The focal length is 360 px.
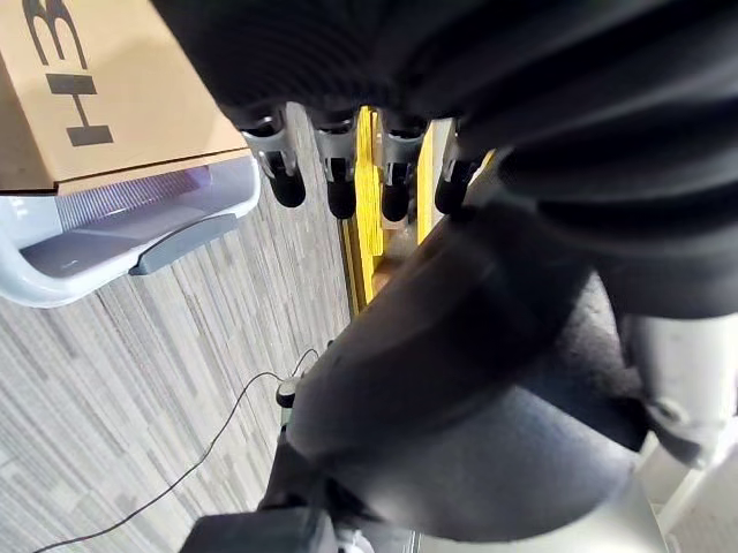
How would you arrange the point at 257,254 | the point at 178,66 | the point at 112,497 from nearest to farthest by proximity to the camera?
1. the point at 178,66
2. the point at 112,497
3. the point at 257,254

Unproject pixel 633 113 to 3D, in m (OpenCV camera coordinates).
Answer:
(0.034, -0.025, 0.049)

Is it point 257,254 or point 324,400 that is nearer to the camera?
point 324,400

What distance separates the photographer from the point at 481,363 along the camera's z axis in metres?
0.095

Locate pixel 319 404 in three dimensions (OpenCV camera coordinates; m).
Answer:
(-0.020, 0.036, 0.123)

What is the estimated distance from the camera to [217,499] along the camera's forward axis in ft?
4.312

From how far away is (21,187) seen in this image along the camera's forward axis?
0.277 meters

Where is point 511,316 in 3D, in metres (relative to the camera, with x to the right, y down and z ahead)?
(0.034, 0.004, 0.094)

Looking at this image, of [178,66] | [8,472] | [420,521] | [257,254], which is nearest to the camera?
[420,521]

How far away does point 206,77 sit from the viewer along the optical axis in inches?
2.76

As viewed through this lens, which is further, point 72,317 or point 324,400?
point 72,317

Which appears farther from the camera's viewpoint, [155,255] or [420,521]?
[155,255]

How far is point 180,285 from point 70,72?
0.877m

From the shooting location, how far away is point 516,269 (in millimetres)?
95

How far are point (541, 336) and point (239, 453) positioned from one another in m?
1.573

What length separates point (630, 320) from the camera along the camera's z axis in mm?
70

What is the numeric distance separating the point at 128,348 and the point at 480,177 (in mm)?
1056

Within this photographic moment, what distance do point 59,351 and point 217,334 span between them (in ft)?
1.627

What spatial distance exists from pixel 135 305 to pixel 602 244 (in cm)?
109.7

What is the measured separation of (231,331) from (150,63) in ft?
3.525

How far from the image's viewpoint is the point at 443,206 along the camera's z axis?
147mm

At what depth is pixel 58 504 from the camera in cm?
78.0

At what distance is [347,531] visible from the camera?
5.39 inches
